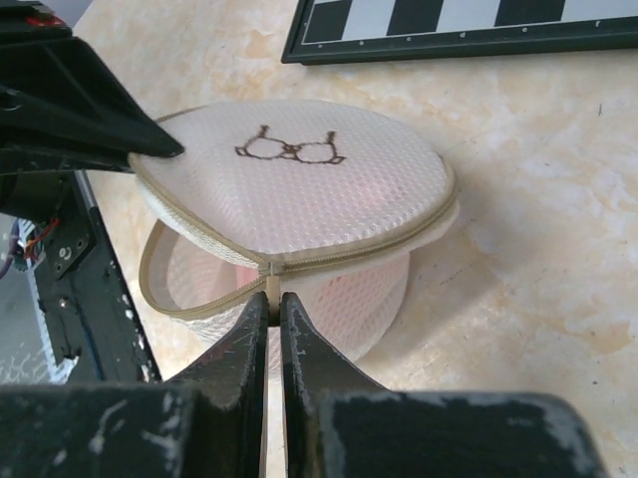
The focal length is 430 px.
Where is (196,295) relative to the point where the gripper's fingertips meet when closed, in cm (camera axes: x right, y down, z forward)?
(-4.7, 0.7, 6.4)

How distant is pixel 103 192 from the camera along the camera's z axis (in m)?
0.462

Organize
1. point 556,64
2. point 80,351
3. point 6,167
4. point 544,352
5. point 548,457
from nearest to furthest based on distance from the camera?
point 548,457 → point 6,167 → point 544,352 → point 556,64 → point 80,351

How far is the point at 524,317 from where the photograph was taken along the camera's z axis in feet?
0.805

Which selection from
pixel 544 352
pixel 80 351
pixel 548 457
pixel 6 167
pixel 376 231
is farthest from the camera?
pixel 80 351

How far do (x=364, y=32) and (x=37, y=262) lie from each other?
1.439ft

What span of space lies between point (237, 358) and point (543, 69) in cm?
27.2

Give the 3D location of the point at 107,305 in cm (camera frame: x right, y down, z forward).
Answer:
(-21.0, 6.5, 41.1)

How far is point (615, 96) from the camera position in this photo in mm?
250

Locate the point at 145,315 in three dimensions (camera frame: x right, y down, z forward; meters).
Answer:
(-0.161, 0.070, 0.386)

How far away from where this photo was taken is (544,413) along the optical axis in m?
0.033

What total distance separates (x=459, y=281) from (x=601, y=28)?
0.157m

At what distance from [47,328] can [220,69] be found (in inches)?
12.93

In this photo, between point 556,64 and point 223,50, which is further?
point 223,50

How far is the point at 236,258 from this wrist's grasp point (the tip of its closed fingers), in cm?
2.3

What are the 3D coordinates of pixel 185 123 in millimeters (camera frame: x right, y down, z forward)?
(-72, -62, 227)

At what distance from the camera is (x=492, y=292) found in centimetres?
25.6

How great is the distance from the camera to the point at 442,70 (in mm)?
303

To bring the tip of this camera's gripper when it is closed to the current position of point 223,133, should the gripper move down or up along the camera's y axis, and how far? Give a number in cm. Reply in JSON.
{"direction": "up", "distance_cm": 7.6}

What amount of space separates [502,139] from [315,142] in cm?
12.9

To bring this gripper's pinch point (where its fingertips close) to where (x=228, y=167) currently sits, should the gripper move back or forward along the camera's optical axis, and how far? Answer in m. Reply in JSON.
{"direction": "forward", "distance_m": 0.047}

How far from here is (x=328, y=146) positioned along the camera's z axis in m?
0.215

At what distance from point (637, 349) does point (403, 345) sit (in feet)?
0.384

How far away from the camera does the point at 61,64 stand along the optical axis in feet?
0.662

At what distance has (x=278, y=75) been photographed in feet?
1.234

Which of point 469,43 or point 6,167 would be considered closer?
point 6,167

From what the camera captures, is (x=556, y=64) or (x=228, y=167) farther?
(x=556, y=64)
